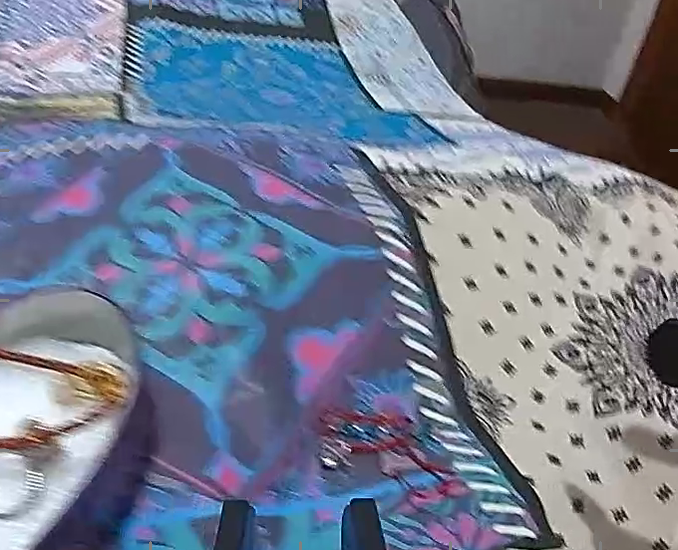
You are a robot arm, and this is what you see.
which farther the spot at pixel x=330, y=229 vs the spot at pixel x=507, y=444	The spot at pixel x=330, y=229.
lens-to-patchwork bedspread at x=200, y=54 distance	22 inches.
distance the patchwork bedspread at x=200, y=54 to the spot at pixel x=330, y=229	15 inches.
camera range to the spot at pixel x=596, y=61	80 inches.
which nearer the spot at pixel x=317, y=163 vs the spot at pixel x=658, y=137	The spot at pixel x=317, y=163.
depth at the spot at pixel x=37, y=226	9 inches.
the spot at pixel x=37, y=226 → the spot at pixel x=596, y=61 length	88 inches.
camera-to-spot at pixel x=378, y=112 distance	22 inches.
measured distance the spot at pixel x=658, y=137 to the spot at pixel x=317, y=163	79 inches.
